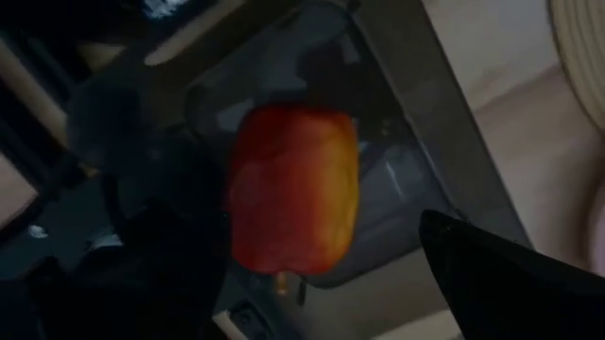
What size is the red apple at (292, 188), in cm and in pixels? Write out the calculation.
Physical span ≈ 8.1 cm
Opposite edges: (289, 271), (297, 104)
Span in pixels = √((297 − 289)² + (271 − 104)²) = 167 px
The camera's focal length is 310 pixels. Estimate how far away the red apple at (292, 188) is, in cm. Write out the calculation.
Depth = focal length × physical span / span in pixels = 310 × 8.1 / 167 = 15.0 cm
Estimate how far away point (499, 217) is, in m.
0.212
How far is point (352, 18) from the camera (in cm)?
17.5
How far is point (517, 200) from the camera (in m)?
0.208
